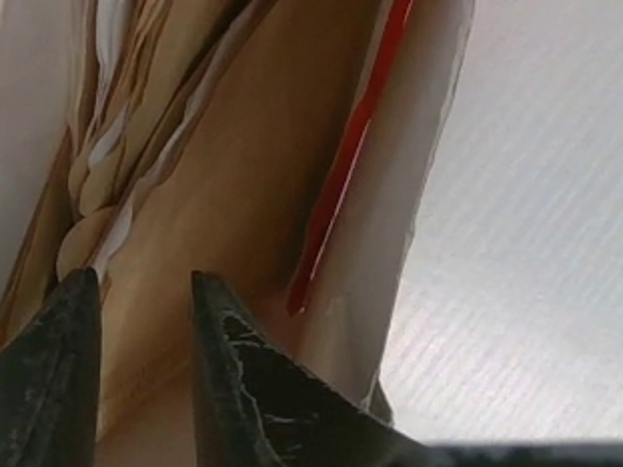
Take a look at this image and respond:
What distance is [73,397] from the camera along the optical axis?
3.79 inches

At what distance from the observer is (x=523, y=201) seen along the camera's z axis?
0.250m

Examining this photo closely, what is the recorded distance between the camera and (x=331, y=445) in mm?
78

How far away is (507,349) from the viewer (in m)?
0.269

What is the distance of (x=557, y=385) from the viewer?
0.274m

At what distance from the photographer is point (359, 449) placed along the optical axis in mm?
78

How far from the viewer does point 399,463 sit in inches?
1.47

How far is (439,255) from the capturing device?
0.845ft

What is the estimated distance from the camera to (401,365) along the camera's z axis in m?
0.273
